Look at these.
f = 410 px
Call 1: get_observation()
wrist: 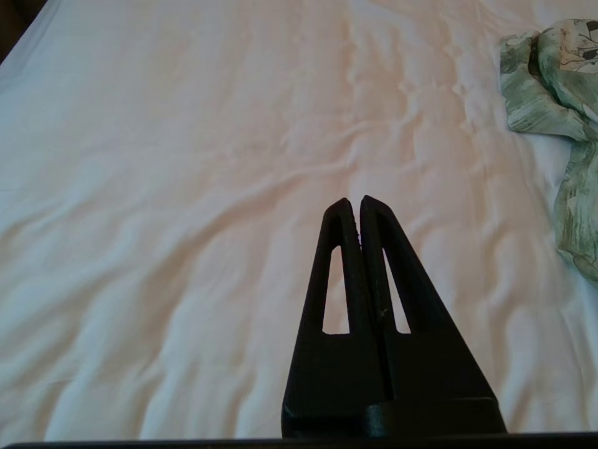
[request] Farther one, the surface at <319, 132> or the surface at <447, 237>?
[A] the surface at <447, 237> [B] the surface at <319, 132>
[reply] [B] the surface at <319, 132>
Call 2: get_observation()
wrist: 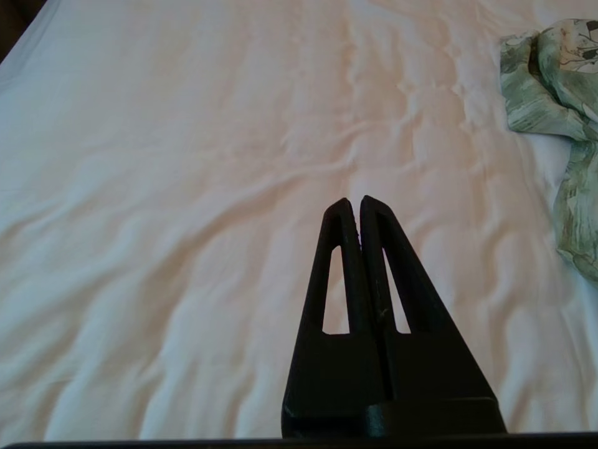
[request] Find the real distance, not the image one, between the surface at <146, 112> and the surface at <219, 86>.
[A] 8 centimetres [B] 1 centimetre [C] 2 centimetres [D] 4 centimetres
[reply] [A] 8 centimetres
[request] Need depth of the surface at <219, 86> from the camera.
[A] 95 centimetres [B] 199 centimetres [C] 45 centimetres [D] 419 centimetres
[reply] [C] 45 centimetres
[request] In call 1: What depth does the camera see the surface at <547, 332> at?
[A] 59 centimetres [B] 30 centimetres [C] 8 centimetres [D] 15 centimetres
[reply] [B] 30 centimetres
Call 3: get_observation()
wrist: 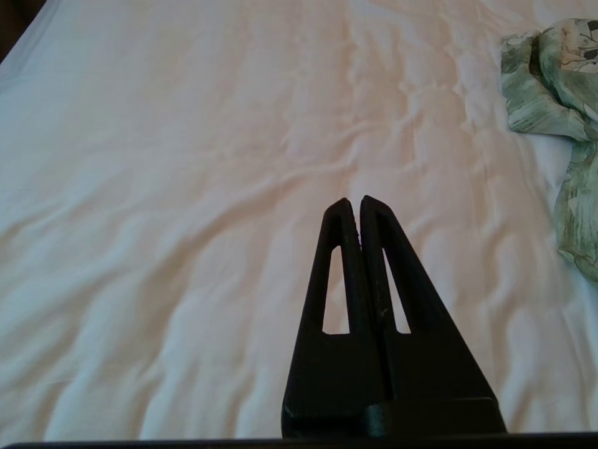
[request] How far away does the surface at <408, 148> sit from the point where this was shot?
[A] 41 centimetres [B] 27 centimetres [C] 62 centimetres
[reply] [A] 41 centimetres
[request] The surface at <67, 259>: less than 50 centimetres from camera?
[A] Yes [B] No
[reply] [A] Yes
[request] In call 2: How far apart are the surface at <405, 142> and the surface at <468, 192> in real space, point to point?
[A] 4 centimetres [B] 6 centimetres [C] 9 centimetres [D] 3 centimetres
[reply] [C] 9 centimetres
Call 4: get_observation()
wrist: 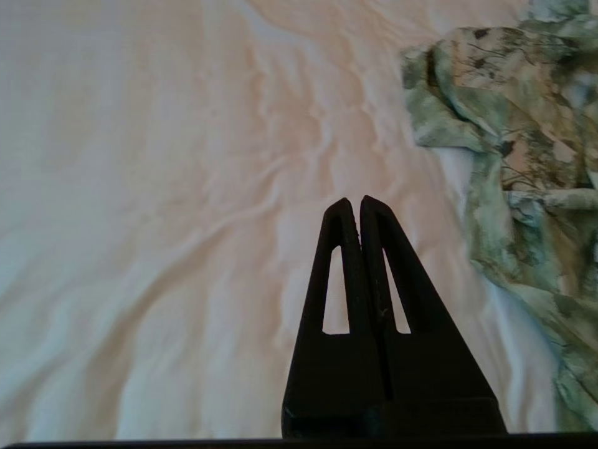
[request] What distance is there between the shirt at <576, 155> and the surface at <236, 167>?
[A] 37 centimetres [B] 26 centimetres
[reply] [A] 37 centimetres
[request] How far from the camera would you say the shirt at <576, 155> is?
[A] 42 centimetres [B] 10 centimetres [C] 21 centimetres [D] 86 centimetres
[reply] [A] 42 centimetres
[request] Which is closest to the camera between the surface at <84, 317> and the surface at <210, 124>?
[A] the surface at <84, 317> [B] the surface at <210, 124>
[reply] [A] the surface at <84, 317>
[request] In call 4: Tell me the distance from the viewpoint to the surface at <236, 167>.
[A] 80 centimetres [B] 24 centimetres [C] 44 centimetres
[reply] [C] 44 centimetres
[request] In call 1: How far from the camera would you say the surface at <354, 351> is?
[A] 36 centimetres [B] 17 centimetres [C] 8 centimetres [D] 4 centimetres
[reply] [C] 8 centimetres
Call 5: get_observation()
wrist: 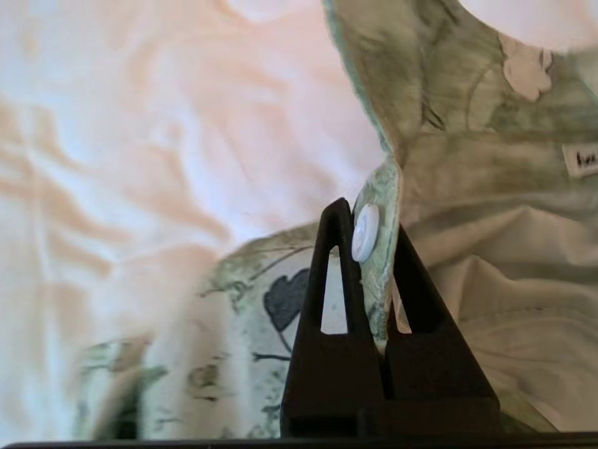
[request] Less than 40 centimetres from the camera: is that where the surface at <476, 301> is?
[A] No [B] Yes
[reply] [B] Yes
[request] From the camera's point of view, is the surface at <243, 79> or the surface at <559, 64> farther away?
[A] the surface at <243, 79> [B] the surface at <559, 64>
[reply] [A] the surface at <243, 79>
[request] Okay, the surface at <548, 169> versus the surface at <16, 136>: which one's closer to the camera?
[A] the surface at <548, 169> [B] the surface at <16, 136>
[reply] [A] the surface at <548, 169>
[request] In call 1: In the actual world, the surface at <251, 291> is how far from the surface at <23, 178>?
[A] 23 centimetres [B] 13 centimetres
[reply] [A] 23 centimetres
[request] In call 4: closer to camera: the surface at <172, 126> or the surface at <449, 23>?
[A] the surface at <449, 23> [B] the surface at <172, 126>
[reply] [B] the surface at <172, 126>
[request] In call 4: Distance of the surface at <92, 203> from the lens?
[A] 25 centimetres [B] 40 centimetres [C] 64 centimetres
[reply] [B] 40 centimetres
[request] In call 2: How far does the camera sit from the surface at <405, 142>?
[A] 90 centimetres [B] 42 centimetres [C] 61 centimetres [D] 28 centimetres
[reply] [B] 42 centimetres
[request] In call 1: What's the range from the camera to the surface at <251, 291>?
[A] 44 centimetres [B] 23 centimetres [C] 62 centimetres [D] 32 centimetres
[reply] [D] 32 centimetres
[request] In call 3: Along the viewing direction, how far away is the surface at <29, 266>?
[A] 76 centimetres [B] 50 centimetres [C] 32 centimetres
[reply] [C] 32 centimetres
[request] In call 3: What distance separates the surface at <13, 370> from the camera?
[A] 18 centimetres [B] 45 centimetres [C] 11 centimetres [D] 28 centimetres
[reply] [D] 28 centimetres
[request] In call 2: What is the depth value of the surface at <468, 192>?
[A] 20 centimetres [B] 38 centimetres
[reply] [B] 38 centimetres
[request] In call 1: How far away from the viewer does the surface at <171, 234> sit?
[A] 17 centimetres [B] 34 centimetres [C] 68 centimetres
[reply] [B] 34 centimetres
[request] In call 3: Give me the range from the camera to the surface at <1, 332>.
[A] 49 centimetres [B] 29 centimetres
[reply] [B] 29 centimetres
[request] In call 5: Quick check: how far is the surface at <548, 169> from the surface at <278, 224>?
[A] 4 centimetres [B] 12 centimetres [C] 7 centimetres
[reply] [B] 12 centimetres
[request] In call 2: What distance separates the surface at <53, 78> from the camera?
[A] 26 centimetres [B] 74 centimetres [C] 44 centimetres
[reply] [C] 44 centimetres
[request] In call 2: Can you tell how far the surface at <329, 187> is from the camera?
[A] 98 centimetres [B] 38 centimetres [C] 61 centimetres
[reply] [B] 38 centimetres
